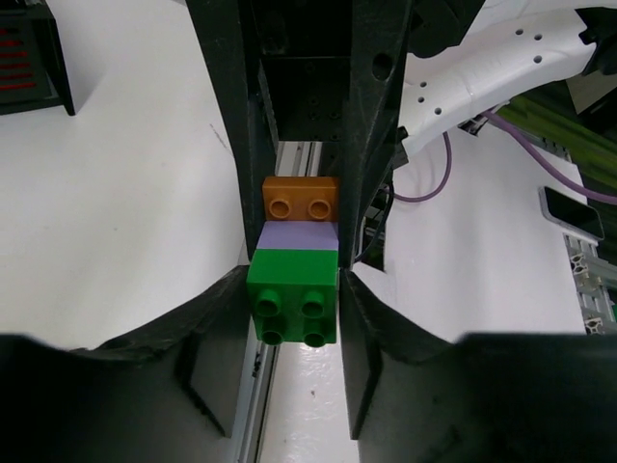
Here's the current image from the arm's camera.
Which way does the orange-brown lego at (292, 198) have to go in the picture to reach the green lego at (290, 282)? Up or down?
down

Is the gripper opening of 2 inches too narrow to fit around the green lego at (290, 282)? (yes/no)
no

what move in the camera's directions, left/right, up/down and forward/back, gets the green lego at (290, 282) to where the purple lego at (280, 233) is?
left 0.2 inches, up 0.7 inches, forward 0.9 inches

Is the gripper opening of 0.3 inches wide enough to fit around the orange-brown lego at (292, 198)? (yes/no)
no

